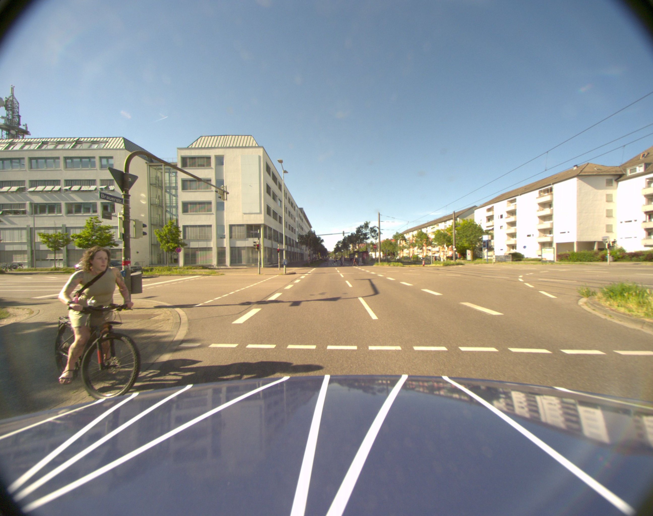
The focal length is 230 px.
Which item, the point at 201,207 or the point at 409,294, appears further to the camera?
the point at 201,207

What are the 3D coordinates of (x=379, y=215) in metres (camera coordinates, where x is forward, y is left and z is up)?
(35.64, -8.04, 6.94)

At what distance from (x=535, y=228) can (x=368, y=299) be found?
190 feet

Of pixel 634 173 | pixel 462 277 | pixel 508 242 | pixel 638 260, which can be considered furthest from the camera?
pixel 508 242

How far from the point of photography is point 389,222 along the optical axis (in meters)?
35.8

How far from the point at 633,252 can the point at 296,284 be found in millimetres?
52241

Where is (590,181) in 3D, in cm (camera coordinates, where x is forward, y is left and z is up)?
(3981, -4561, 1364)

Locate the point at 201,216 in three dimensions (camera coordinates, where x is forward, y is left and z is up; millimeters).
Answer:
(35456, 19574, 6745)

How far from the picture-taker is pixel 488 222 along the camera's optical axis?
60.9 m

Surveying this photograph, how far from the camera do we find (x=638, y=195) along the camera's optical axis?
1458 inches

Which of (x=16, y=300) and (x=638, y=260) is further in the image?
(x=638, y=260)

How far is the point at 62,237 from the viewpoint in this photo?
3248 cm

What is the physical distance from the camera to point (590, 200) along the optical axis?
39.9 metres

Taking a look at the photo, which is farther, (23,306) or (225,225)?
(225,225)

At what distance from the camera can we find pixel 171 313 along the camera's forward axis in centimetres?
731

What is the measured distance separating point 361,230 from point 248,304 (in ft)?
146

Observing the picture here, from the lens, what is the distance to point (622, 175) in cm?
3921

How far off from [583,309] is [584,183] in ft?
172

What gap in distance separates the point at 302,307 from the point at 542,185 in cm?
6162

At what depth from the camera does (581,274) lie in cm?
1652

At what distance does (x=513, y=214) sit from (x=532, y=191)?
7578mm

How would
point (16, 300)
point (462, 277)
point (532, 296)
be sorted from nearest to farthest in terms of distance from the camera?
1. point (532, 296)
2. point (16, 300)
3. point (462, 277)

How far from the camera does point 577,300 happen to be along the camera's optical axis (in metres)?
7.33
